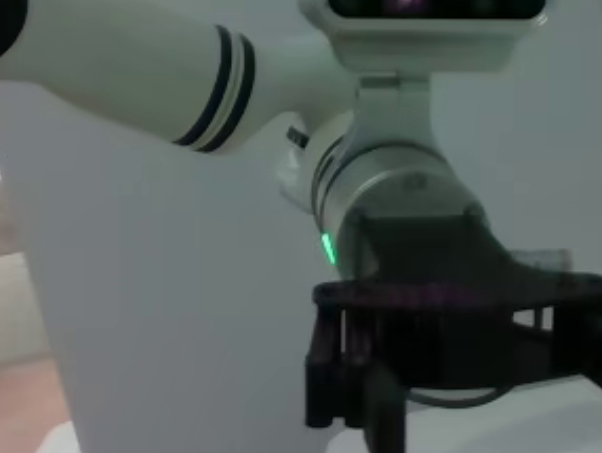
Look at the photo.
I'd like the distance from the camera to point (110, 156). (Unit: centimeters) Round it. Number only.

77

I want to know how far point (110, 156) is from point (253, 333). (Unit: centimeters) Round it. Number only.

14

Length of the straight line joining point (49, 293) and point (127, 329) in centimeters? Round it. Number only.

5

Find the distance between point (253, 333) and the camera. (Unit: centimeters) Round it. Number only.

81

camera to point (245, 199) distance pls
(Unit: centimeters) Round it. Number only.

78

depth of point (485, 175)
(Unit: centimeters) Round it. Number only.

79

